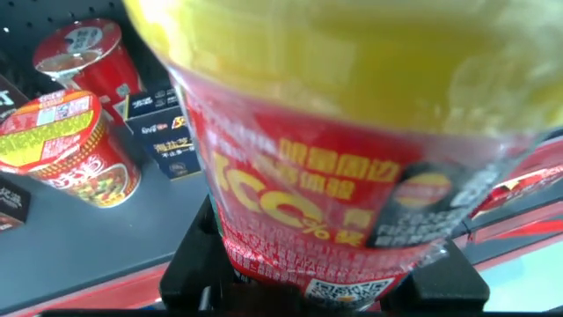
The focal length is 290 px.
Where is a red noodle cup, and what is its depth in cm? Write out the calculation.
Position in the image: (59, 146)
Edges: (56, 188), (92, 93)
Size in the image = sqrt((92 - 56)^2 + (188 - 93)^2) = 102 px
Physical size ≈ 9.1 cm
Depth = focal length * physical size / size in the image = 290 * 9.1 / 102 = 25.9 cm
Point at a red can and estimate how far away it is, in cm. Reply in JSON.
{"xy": [81, 56], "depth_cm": 30.3}
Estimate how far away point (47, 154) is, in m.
0.233
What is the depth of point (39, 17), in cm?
33.2
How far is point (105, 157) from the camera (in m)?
0.269
